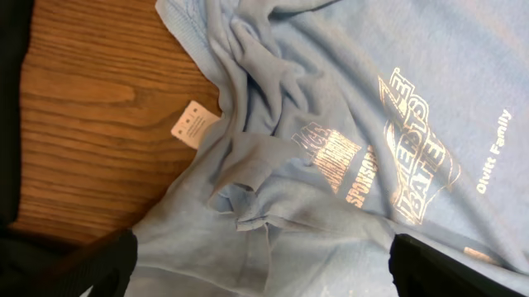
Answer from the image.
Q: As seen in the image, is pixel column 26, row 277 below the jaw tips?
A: yes
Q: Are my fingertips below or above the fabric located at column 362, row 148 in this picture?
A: below
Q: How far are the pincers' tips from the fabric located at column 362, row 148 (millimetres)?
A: about 119 mm
